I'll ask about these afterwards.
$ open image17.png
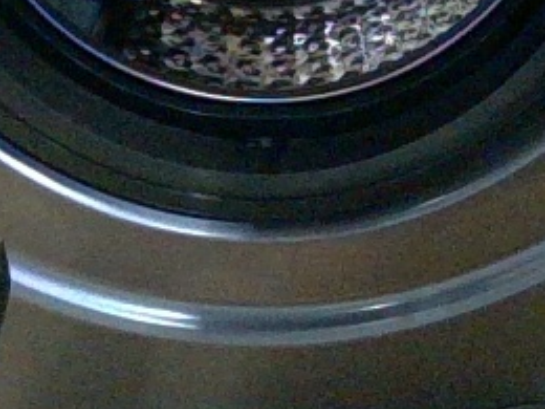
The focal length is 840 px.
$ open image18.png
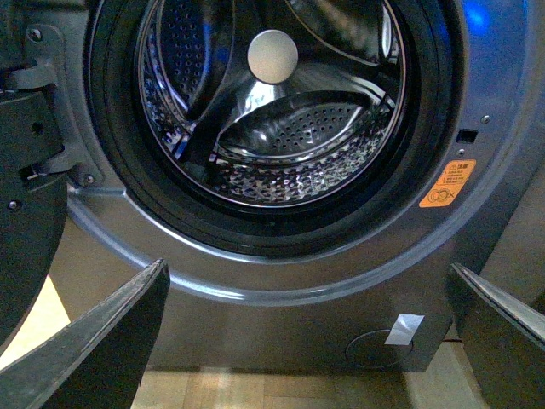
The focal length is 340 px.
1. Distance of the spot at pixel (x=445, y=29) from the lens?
roughly 30.2cm
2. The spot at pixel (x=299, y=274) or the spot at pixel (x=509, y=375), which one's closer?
the spot at pixel (x=509, y=375)
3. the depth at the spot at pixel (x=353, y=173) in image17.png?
roughly 47.6cm
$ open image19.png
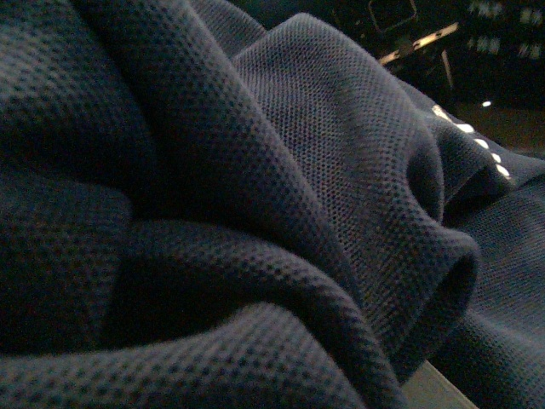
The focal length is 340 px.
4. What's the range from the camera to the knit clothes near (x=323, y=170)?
roughly 6.9cm
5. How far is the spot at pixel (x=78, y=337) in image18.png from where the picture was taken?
roughly 6.7cm
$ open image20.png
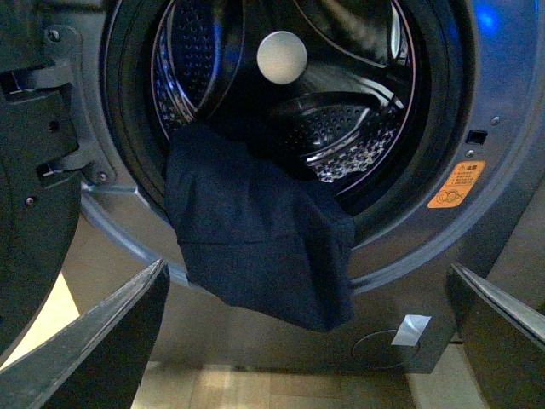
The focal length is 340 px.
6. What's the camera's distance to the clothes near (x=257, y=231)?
roughly 42.7cm
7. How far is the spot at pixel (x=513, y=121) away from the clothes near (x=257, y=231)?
roughly 30.2cm
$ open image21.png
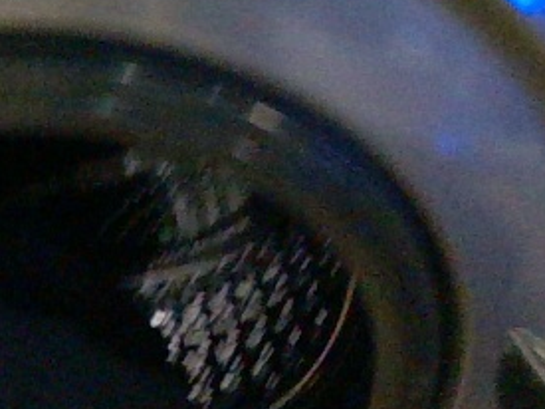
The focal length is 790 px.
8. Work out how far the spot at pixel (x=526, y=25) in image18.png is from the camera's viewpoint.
roughly 29.2cm
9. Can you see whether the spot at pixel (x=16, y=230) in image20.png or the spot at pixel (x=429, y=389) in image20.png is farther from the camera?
the spot at pixel (x=429, y=389) in image20.png
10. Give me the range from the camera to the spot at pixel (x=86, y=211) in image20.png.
roughly 42.4cm
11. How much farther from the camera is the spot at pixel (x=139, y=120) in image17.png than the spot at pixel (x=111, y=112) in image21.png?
23.5cm
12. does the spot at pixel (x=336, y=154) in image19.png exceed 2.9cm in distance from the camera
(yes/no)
yes
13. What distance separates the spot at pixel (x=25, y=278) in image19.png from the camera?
roughly 5.1cm
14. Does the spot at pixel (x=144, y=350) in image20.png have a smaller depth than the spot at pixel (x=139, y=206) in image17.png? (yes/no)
yes
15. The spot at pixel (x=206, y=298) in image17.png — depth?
roughly 50.7cm
